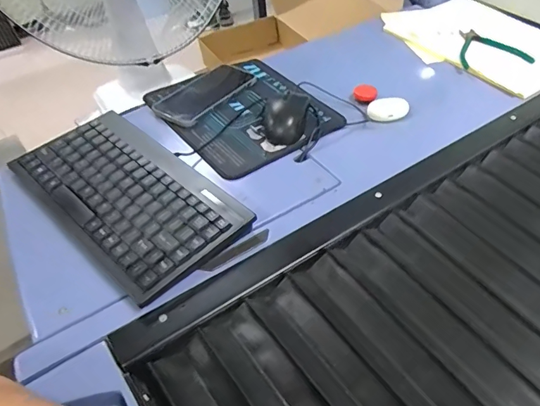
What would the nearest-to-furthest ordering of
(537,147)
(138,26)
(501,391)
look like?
(501,391) < (537,147) < (138,26)

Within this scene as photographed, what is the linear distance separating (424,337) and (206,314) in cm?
21.2

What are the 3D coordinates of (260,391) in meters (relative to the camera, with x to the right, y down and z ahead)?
(-0.009, 0.168, 0.359)

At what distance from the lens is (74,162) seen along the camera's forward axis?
1.780ft

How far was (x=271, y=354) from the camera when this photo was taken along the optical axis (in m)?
0.38

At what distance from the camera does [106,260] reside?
43.5cm

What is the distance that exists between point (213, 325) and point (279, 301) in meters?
0.07

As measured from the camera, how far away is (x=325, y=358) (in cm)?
37.0

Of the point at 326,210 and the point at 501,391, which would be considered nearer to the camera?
the point at 501,391

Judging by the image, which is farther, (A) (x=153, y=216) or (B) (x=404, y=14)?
(B) (x=404, y=14)

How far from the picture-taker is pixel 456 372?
350 millimetres

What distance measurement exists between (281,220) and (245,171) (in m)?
0.10

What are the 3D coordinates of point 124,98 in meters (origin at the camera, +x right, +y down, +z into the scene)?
(-0.355, -0.254, 1.116)

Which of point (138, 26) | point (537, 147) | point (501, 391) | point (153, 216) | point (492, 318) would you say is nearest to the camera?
point (501, 391)

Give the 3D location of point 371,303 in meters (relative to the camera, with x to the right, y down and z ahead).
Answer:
(0.103, 0.102, 0.404)

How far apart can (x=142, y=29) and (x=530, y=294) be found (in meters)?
1.07

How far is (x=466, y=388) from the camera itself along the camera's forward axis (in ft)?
1.11

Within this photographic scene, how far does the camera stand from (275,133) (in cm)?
59.1

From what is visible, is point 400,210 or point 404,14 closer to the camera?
point 400,210

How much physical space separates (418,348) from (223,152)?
0.35 metres

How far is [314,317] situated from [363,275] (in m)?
0.07

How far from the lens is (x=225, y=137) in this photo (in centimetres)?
60.3

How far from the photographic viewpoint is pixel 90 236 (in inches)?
18.20
